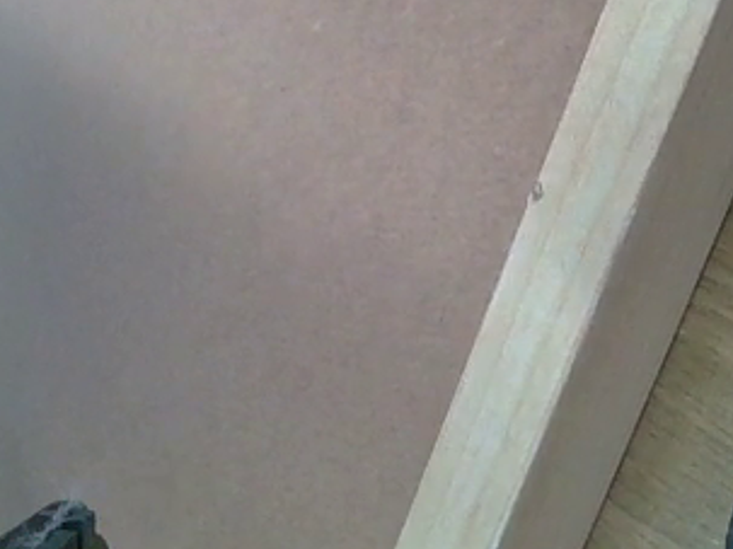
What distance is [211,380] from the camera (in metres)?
0.226

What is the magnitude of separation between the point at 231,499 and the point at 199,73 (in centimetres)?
10.7

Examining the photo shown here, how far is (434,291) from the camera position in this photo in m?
0.177

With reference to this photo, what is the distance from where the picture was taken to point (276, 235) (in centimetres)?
21.3

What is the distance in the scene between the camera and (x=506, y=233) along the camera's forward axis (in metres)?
0.165

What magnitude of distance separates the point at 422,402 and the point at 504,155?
4.8 cm

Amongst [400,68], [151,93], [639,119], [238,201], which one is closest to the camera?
[639,119]

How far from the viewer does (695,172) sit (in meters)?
0.137

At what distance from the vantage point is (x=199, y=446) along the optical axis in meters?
0.227

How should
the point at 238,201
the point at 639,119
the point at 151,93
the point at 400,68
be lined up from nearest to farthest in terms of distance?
1. the point at 639,119
2. the point at 400,68
3. the point at 238,201
4. the point at 151,93

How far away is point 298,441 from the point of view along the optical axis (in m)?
0.201

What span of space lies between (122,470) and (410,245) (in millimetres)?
116

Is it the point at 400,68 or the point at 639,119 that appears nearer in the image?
the point at 639,119

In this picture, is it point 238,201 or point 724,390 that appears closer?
point 724,390

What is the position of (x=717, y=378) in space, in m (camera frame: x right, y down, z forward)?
(0.054, 0.016, 0.144)

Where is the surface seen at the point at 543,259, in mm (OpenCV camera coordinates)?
(27, -2, 143)

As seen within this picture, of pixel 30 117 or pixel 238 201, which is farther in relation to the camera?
pixel 30 117

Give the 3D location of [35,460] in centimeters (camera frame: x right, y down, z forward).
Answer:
(-9.8, 5.5, 28.9)

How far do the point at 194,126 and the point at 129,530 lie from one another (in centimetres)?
10.5

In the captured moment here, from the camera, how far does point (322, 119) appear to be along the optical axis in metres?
0.206

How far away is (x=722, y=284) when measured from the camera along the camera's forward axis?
145mm

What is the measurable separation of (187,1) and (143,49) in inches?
0.93

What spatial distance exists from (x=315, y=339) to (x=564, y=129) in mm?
79
